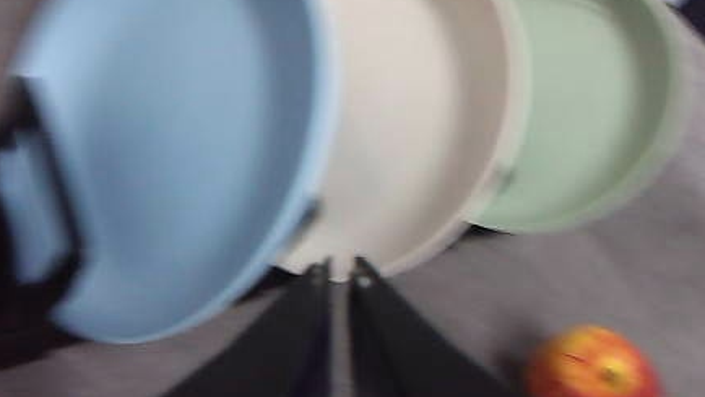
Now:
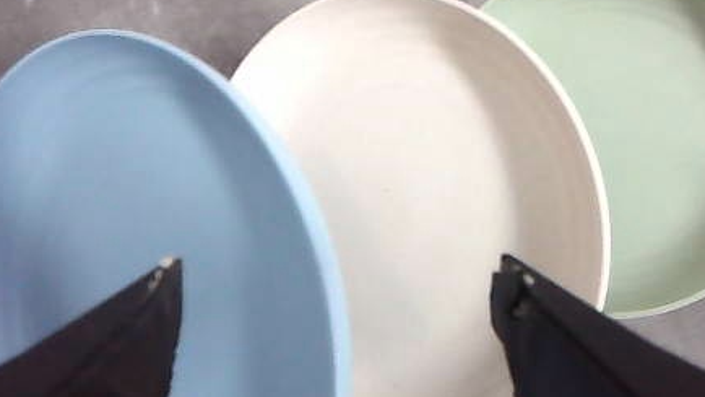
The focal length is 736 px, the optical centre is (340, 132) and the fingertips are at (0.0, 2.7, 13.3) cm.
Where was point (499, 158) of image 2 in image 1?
[452, 64]
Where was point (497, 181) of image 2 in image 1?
[449, 80]
